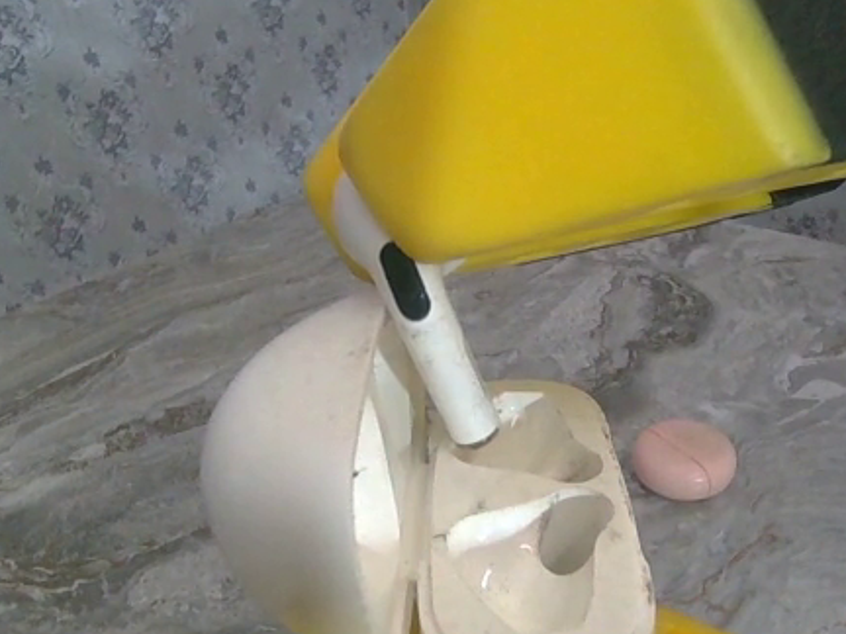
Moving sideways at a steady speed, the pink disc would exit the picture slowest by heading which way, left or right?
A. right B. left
B. left
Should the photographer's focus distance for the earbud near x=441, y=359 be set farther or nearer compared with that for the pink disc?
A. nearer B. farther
A. nearer
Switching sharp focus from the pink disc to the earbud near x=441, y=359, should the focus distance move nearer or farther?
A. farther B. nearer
B. nearer
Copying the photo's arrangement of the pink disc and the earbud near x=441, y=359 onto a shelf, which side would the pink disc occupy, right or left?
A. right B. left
A. right
